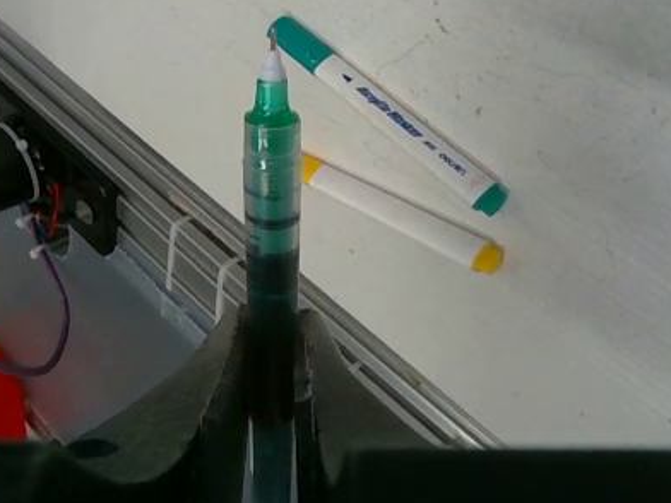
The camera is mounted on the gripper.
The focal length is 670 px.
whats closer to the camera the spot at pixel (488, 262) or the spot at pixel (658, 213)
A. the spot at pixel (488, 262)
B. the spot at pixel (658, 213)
B.
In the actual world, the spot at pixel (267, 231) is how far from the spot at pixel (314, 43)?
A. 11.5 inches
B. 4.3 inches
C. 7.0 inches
C.
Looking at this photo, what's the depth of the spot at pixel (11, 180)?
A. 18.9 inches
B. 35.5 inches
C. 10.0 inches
A.
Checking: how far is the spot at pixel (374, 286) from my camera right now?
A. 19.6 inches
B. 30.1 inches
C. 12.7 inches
C.
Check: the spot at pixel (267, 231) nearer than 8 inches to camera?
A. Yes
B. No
A.
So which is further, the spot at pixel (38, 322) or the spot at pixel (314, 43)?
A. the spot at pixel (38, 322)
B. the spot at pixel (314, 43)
A.
